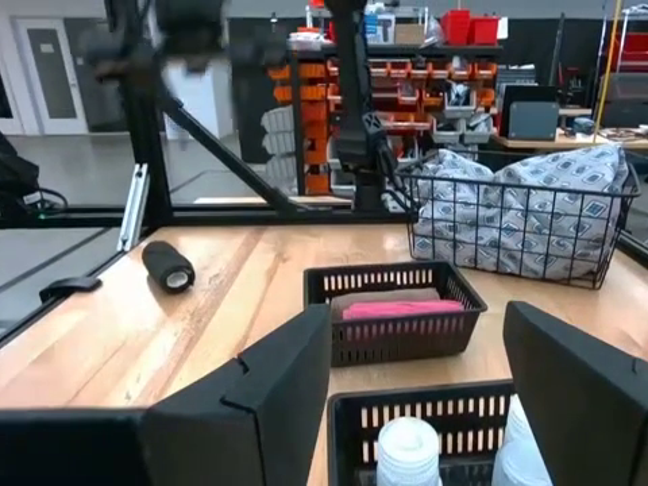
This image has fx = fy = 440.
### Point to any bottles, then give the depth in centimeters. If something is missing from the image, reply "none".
(407,452), 22.0 centimetres

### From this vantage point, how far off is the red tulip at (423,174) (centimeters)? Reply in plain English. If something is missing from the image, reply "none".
none

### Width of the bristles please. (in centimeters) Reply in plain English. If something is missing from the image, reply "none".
none

